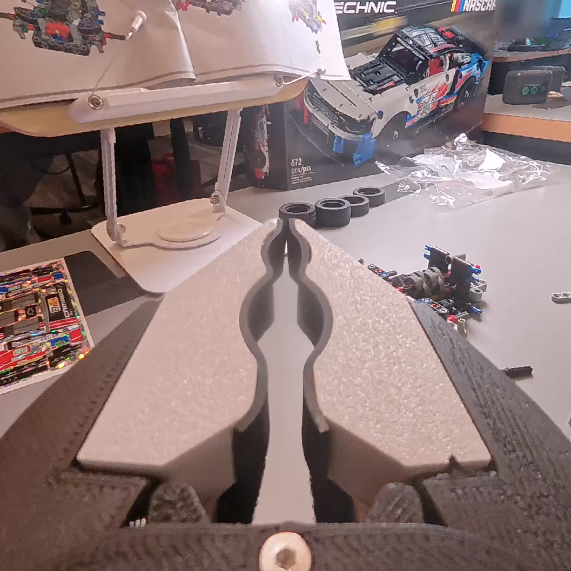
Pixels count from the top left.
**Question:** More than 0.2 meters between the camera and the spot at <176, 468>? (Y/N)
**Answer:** N.

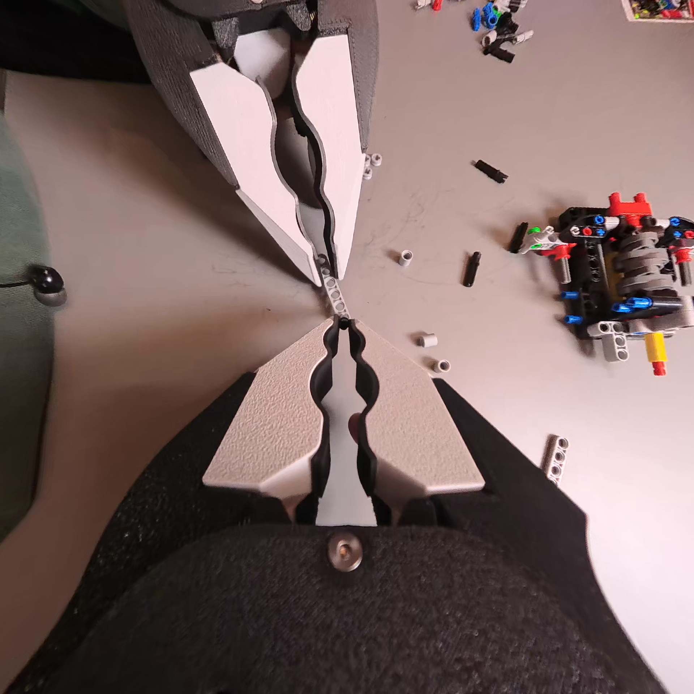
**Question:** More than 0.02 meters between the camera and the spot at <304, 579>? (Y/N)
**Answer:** Y.

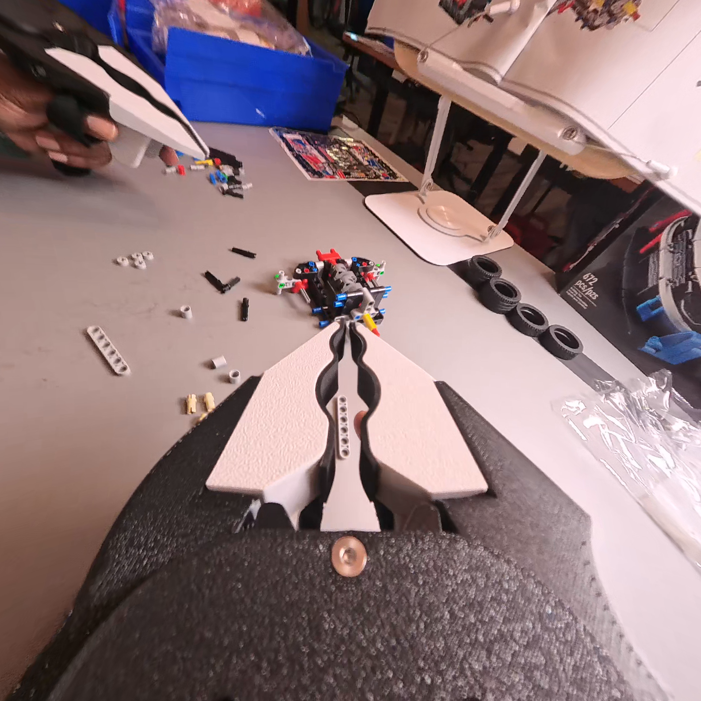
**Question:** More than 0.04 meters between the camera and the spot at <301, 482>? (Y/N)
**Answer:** Y.

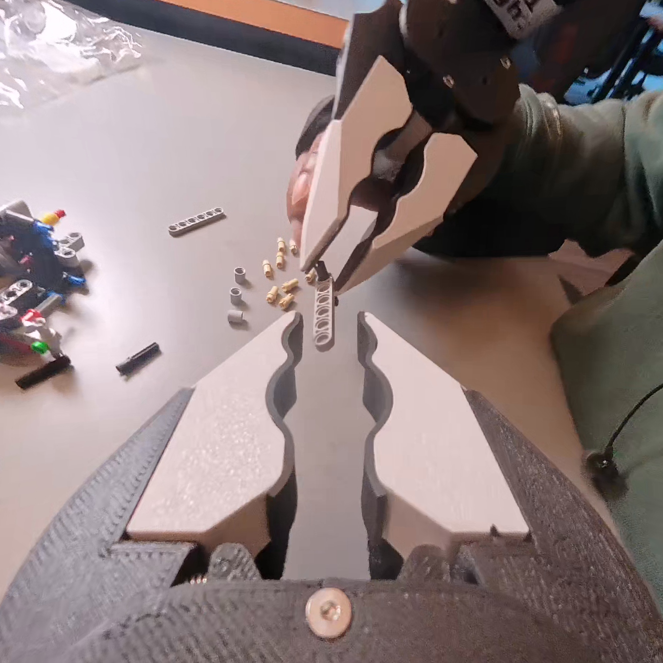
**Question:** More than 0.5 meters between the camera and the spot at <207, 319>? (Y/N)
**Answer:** N.

